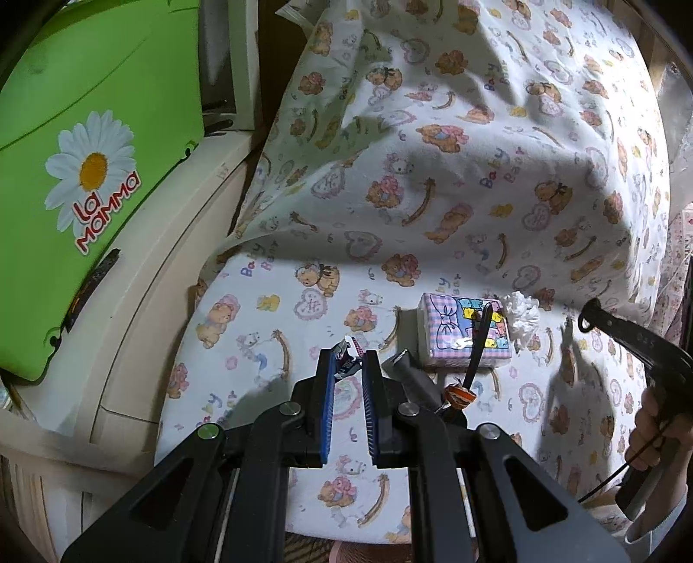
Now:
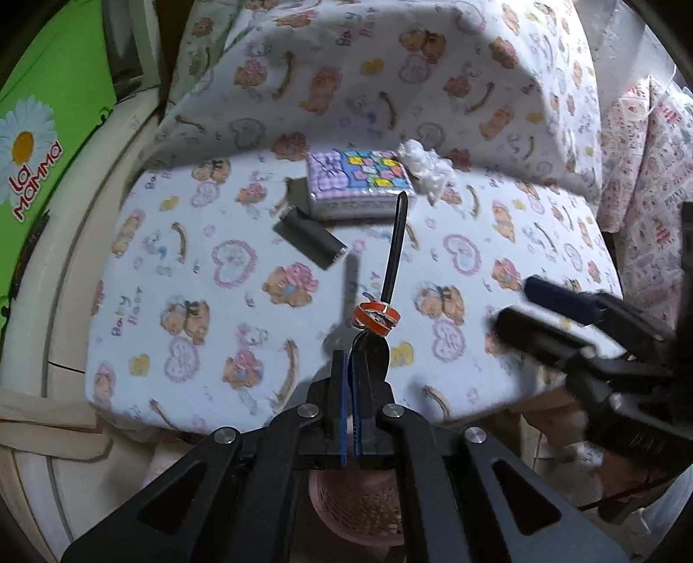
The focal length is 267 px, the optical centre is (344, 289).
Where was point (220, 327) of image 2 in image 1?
hidden
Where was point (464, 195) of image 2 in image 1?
[542, 340]
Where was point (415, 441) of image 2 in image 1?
on the gripper
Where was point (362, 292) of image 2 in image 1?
hidden
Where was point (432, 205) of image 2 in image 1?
[517, 352]
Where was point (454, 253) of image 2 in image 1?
[525, 403]
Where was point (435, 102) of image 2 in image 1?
[542, 249]
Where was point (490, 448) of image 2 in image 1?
on the gripper
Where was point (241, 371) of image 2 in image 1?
[336, 494]
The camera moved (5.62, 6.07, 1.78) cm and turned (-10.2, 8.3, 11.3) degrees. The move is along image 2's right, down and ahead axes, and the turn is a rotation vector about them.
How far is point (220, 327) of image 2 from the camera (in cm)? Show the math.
In image 1: hidden, so can't triangulate
Depth by eye ≈ 14.7 cm
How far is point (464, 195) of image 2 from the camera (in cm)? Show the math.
In image 1: (542, 340)
Lens distortion: too large to triangulate
Depth by eye ≈ 21.6 cm
